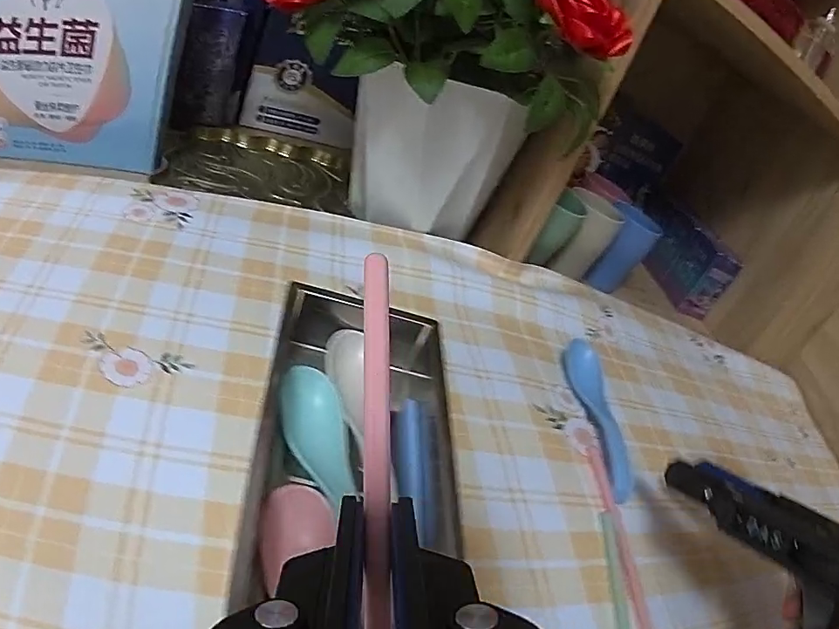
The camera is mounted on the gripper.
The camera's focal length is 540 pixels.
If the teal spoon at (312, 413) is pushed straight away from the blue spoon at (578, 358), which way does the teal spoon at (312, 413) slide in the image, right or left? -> left
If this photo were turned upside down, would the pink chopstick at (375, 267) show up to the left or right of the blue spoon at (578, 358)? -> right
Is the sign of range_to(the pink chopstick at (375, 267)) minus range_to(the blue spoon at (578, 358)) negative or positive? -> negative
